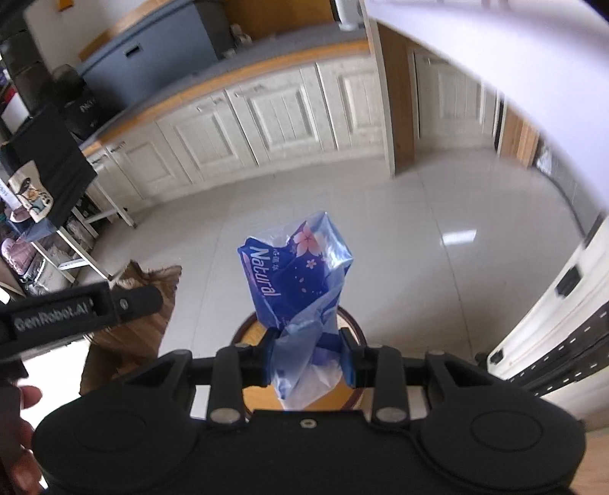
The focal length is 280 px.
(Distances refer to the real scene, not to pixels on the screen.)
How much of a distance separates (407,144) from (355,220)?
387mm

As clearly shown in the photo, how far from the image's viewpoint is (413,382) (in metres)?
0.088

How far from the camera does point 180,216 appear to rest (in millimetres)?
1237

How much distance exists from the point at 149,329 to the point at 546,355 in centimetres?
43.2

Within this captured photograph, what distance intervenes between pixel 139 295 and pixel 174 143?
1203 mm

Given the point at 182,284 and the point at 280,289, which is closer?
the point at 280,289

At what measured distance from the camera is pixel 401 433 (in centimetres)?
5.1

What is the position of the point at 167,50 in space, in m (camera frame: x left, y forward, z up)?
(0.620, 0.846, 0.931)

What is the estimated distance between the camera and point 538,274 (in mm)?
641

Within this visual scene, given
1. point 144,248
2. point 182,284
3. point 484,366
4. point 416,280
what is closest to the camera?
point 484,366

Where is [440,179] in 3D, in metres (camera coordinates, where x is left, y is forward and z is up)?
(-0.487, 0.950, 0.318)

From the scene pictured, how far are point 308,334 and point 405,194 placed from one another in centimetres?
93.4

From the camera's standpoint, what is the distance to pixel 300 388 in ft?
0.427

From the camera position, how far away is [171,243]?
1.134 m

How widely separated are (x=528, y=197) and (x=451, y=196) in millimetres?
320

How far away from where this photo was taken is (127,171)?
3.805 feet

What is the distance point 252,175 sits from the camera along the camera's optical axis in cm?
122.9

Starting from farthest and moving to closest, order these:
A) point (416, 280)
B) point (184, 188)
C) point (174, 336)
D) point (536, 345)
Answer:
point (184, 188) → point (174, 336) → point (416, 280) → point (536, 345)

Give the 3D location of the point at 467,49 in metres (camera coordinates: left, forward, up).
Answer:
(-0.113, 0.136, 0.155)

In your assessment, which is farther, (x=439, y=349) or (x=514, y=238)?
(x=514, y=238)

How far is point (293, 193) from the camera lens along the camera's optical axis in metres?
1.101

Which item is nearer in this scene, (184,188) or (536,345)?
(536,345)

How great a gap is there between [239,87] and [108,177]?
0.891 metres
